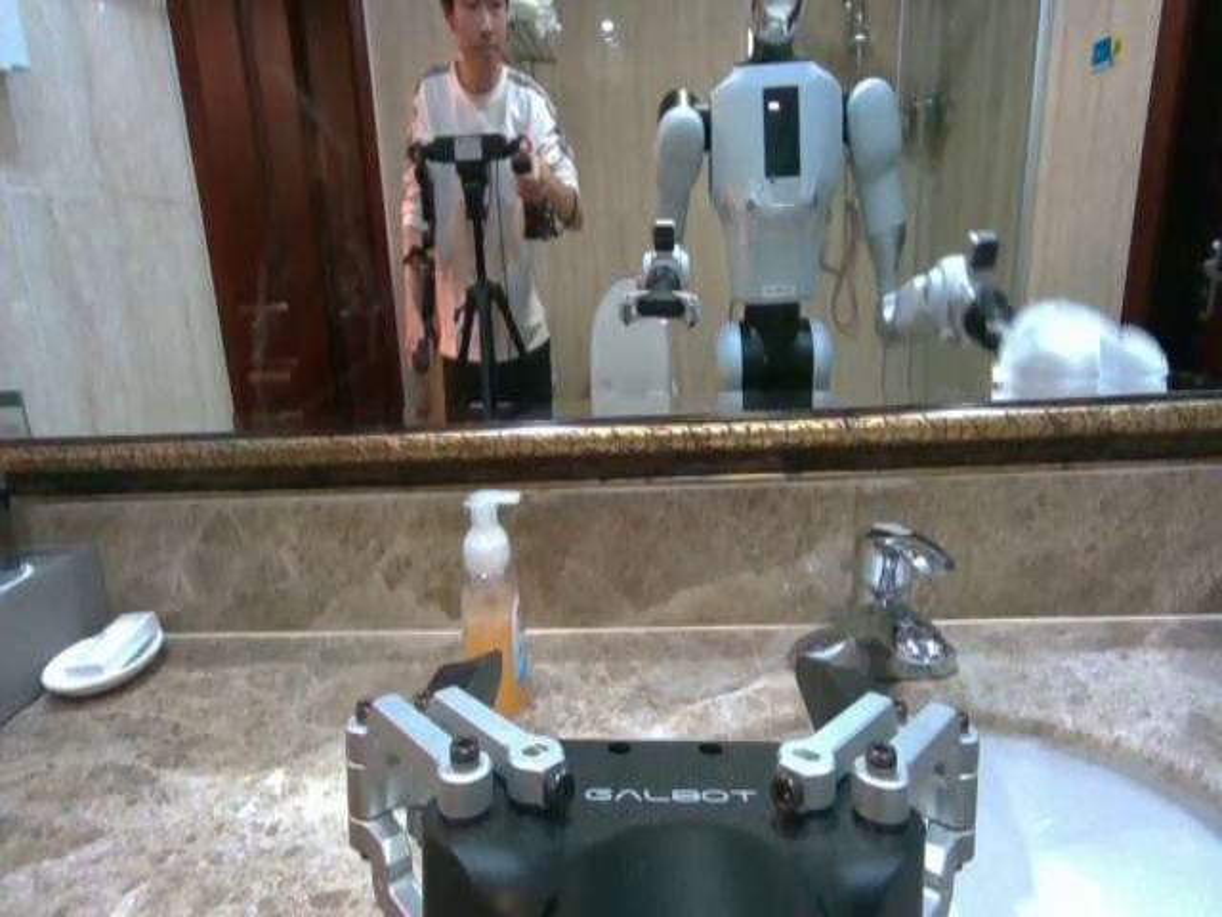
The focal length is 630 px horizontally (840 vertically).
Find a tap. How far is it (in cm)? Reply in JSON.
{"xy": [881, 644], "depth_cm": 52.9}
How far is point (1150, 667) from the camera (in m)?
0.568
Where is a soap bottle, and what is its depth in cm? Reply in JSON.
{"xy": [489, 591], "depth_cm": 55.6}
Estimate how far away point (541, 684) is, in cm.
60.5
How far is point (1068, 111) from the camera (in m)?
1.931
